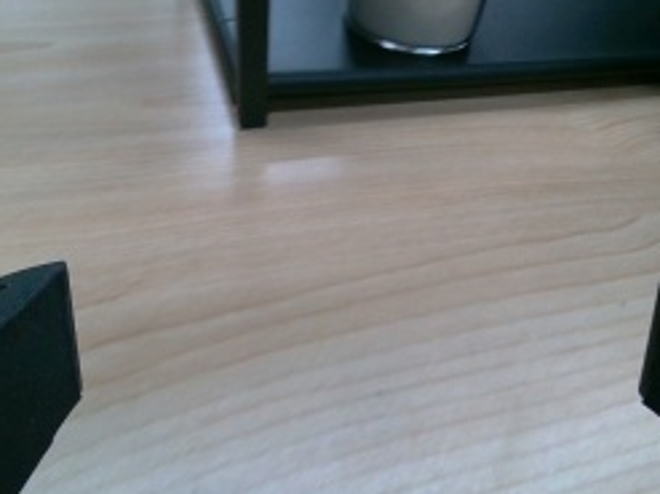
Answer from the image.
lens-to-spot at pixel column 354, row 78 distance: 21 centimeters
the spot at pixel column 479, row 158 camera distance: 21 centimeters
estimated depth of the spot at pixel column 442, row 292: 16 centimeters
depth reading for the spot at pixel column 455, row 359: 15 centimeters
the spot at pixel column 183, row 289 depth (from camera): 15 centimeters
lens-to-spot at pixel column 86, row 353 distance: 14 centimeters
